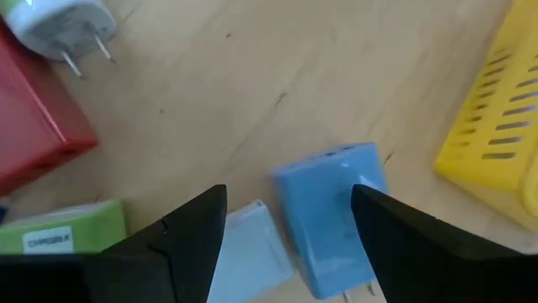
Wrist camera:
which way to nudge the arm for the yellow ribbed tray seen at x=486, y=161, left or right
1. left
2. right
2.

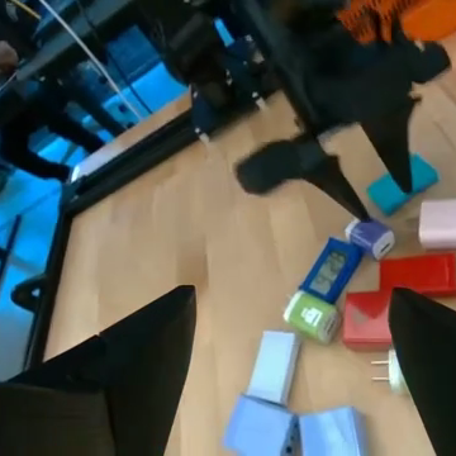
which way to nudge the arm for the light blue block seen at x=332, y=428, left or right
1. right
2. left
1.

